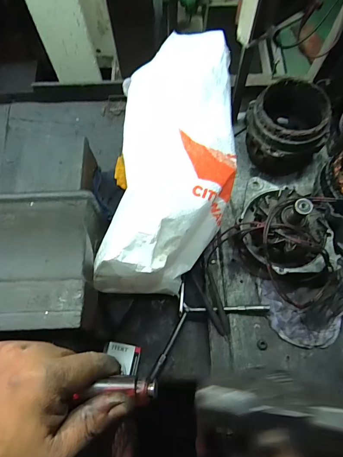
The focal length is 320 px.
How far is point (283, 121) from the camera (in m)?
0.507
